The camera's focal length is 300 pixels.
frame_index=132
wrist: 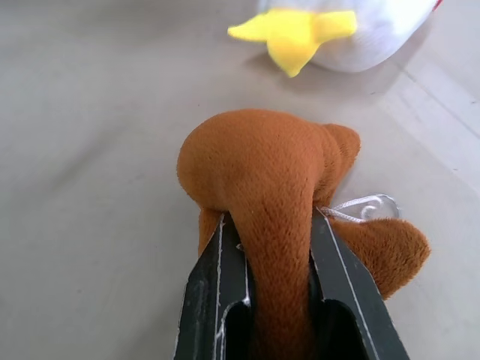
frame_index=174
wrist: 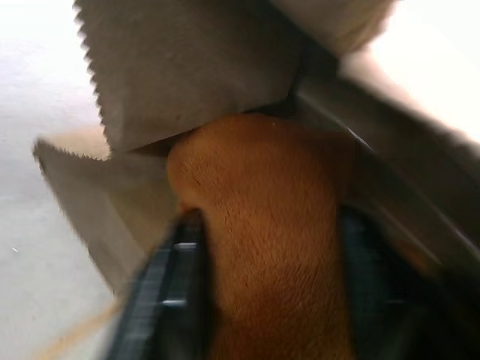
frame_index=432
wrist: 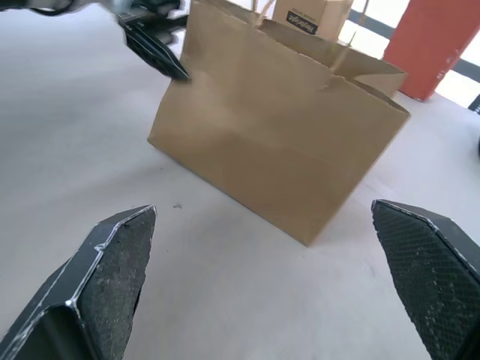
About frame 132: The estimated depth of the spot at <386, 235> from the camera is eight centimetres.
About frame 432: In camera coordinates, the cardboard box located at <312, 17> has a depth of sixty-two centimetres.
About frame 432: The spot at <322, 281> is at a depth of twenty-five centimetres.
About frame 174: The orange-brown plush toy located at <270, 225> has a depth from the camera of seven centimetres.
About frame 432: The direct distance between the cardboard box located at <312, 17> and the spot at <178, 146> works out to fifty centimetres.
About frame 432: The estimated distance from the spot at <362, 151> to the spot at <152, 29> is twenty-two centimetres.
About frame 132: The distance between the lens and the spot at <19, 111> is twelve centimetres.
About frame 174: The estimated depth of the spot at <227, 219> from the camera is eight centimetres.
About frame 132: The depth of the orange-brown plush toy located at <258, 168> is seven centimetres.
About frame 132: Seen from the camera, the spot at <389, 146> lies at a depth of fifteen centimetres.
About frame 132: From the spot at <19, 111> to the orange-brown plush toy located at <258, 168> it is eleven centimetres.
